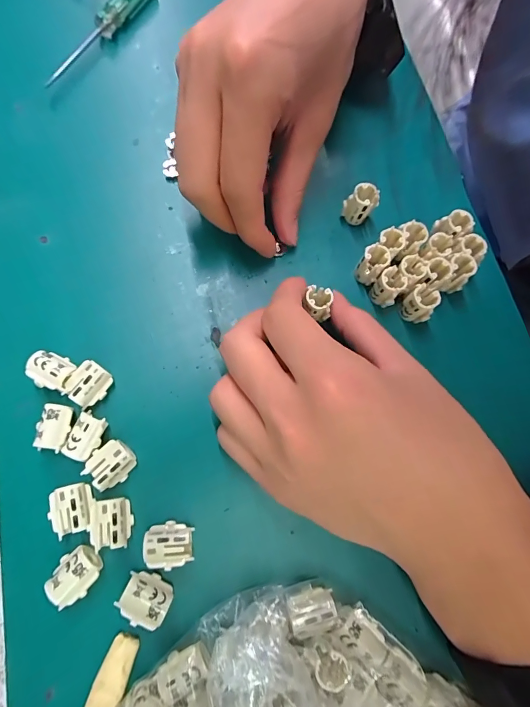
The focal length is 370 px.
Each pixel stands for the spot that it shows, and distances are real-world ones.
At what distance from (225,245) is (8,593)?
0.211m

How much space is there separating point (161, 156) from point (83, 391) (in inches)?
6.21

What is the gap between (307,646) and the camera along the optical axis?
0.541ft

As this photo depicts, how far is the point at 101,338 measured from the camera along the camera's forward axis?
0.203 m

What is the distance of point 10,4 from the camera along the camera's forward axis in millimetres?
255

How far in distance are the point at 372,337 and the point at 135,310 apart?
0.131 m

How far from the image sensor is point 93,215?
22.4 centimetres

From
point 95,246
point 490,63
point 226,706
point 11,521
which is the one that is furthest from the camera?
point 490,63

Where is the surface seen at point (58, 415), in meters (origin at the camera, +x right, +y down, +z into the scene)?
(-0.104, 0.031, 0.178)

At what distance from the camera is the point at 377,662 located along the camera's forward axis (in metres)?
0.164

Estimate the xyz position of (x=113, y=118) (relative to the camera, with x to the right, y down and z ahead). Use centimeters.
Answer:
(-10.2, -15.6, 24.2)

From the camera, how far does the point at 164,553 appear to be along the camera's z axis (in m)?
0.167

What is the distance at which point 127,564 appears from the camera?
6.81 inches

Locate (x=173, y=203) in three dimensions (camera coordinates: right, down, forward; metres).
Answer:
(-0.058, -0.094, 0.230)

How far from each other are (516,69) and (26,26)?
355mm

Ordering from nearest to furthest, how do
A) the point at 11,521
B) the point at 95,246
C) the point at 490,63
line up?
the point at 11,521, the point at 95,246, the point at 490,63

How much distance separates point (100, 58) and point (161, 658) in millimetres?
354

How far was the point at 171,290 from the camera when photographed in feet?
0.710

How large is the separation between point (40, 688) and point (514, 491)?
0.221 m

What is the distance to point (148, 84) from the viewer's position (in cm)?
25.1

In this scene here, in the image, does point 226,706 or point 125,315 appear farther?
point 125,315

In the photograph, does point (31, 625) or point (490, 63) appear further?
point (490, 63)

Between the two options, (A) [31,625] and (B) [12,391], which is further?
(B) [12,391]
